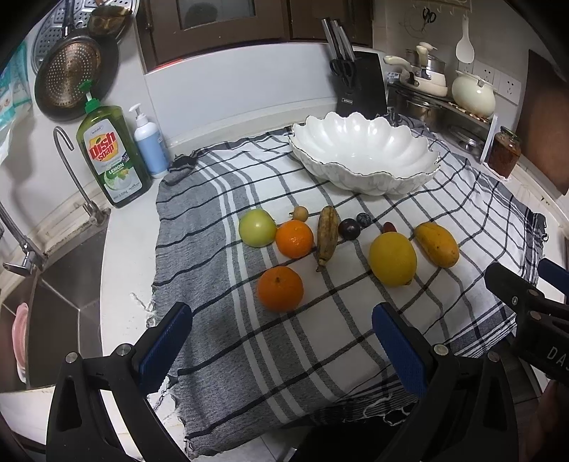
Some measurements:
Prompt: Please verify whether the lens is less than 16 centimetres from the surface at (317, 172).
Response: Nope.

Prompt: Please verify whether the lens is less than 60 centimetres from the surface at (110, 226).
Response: Yep.

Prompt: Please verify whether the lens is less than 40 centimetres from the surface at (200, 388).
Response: Yep.

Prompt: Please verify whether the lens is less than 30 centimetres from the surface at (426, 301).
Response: Yep.

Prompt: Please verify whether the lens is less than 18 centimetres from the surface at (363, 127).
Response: Nope.

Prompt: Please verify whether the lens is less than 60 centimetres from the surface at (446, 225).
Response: Yep.

